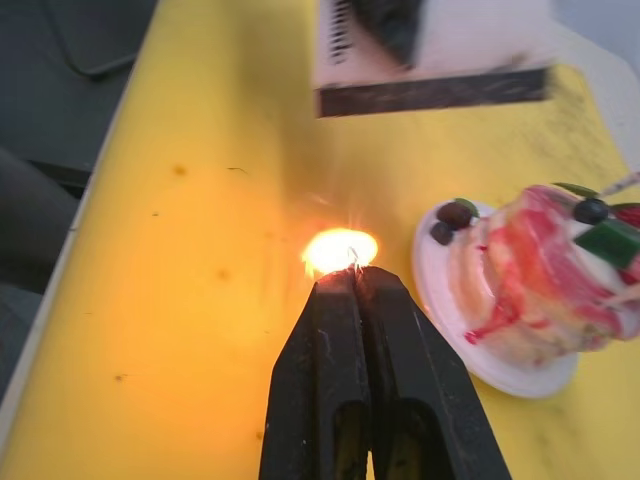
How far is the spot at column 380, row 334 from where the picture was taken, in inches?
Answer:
2.8 inches
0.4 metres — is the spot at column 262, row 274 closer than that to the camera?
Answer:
Yes
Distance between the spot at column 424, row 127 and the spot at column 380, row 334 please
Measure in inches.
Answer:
10.4 inches
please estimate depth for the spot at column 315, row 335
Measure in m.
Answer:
0.069 metres
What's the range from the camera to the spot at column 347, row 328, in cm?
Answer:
7.0 centimetres
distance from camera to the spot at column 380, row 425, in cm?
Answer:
6.4 centimetres
